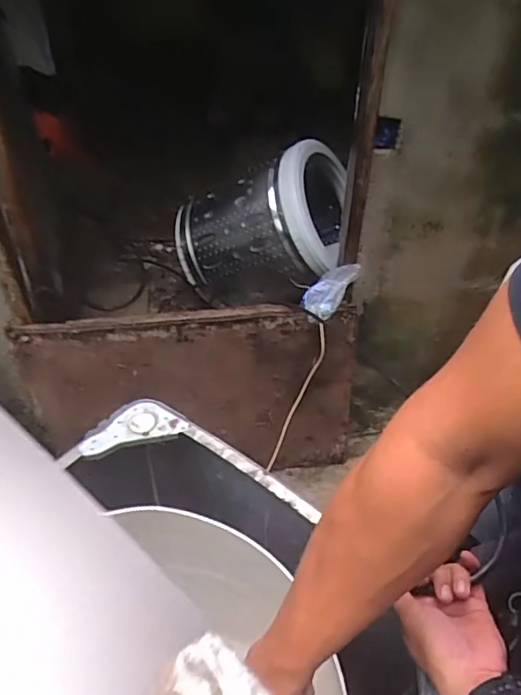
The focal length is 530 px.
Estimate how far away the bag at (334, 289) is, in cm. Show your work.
Edge pixels: (359, 264), (310, 315)
Physical size ≈ 17.5 cm
Apparent size = √((359 − 310)² + (315 − 264)²) = 71 px
Distance = focal length × physical size ÷ apparent size = 530 × 17.5 ÷ 71 = 130.6 cm
